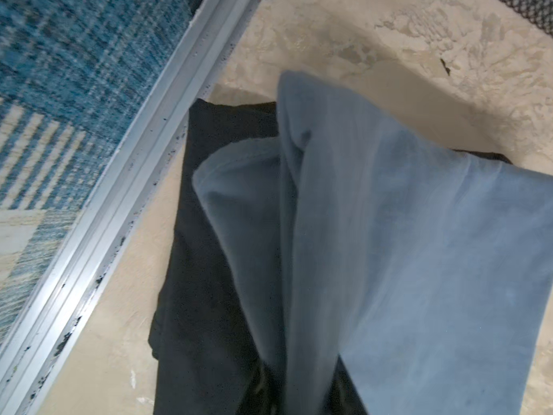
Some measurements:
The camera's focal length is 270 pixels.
Input: From this vantage point, how far off is the spot at <206, 300>? Roughly is fine. Spell it out.
Output: twenty centimetres
Input: Is the spot at <369, 83> or is the spot at <495, 247> the farther one from the camera?
Output: the spot at <369, 83>
Input: Give me the depth of the spot at <13, 187>. Roughly is fine. Spell it out.
Output: twenty centimetres
Input: Please tell me the depth of the spot at <436, 21> as seen from the camera. Roughly is fine. Spell it out.
Output: twenty-two centimetres
Input: What depth would a depth sensor at the camera report for the spot at <128, 74>? Roughly is fine. Spell it out.
Output: twenty-four centimetres
Input: Checking: how far is the spot at <538, 355> from my camera right now? Roughly is fine. Spell it out.
Output: twenty-one centimetres
